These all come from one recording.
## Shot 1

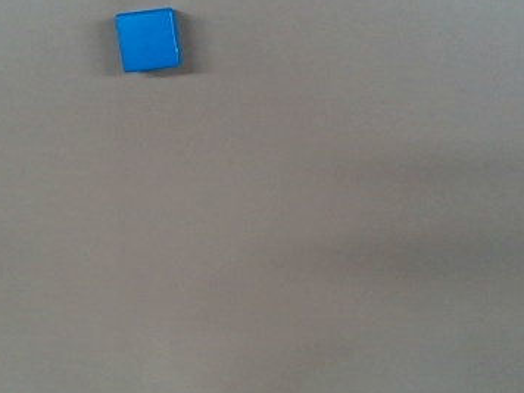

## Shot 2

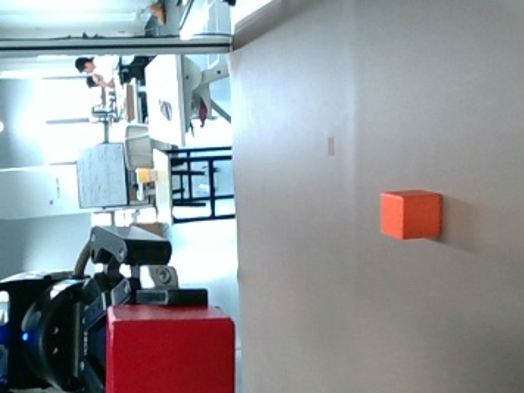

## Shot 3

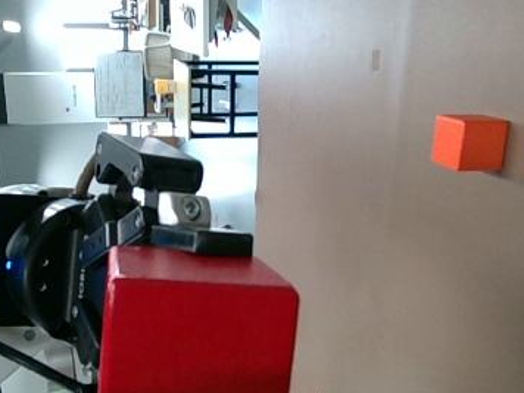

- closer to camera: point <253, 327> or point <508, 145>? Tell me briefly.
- Point <253, 327>.
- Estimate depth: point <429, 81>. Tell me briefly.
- It's 69.8 cm away.
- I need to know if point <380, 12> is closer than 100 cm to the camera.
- Yes.
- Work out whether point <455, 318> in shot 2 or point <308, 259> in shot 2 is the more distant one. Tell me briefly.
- Probably point <308, 259> in shot 2.
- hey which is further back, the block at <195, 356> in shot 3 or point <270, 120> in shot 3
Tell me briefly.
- point <270, 120> in shot 3
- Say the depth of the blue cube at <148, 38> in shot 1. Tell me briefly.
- 49.2 cm, roughly.
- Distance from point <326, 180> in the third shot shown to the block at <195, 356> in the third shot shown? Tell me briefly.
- About 92.6 cm apart.
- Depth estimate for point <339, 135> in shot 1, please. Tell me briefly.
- Around 58.1 cm.
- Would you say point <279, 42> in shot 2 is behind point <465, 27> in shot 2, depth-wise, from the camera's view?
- Yes.
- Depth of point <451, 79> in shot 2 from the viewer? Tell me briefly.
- About 62.0 cm.
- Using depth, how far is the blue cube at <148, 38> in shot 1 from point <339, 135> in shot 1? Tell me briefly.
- Around 21.1 cm.
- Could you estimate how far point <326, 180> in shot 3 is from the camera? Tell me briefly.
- Roughly 104.0 cm from the viewpoint.
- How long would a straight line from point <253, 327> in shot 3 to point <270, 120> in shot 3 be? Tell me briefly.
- About 129.2 cm, straight-line.
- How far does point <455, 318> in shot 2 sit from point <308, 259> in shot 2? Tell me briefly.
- About 45.6 cm.
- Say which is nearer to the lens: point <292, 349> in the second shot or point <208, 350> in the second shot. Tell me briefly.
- Point <208, 350> in the second shot.
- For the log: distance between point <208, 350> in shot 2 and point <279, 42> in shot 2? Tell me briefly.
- roughly 102.3 cm
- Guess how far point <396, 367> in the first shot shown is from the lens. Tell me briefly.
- Its depth is about 66.9 cm.
